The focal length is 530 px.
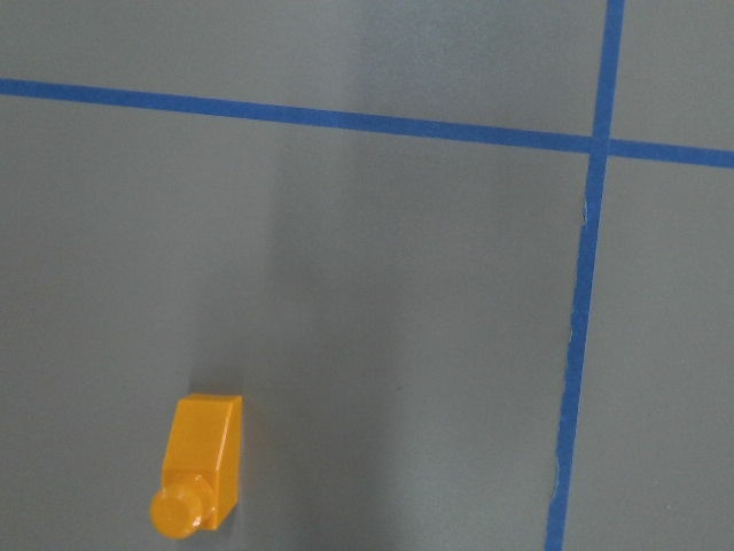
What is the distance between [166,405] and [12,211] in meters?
0.153

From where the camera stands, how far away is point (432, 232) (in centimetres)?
31.2

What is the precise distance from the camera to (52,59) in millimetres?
325

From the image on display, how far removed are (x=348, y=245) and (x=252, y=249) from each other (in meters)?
0.057

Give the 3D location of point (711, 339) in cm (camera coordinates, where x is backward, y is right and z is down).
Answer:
(-30.3, 19.6, 3.7)

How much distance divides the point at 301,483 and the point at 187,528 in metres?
0.072

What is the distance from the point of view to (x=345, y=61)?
0.317 meters

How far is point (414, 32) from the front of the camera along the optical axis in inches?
12.41

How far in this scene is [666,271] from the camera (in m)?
0.305

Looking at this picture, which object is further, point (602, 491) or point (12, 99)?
point (12, 99)

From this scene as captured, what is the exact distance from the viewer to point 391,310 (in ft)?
1.022

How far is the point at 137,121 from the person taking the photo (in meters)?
0.322

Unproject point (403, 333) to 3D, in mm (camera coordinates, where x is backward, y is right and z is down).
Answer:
(-311, 20, 35)

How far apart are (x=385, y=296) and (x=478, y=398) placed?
0.080 metres

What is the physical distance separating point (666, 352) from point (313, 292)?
0.678 ft

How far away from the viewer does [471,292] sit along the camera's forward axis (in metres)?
0.310

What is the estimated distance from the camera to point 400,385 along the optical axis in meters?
0.310

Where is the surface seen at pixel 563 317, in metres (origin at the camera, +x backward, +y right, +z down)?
(-0.307, 0.113, 0.025)

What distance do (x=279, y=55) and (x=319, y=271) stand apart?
0.433 feet
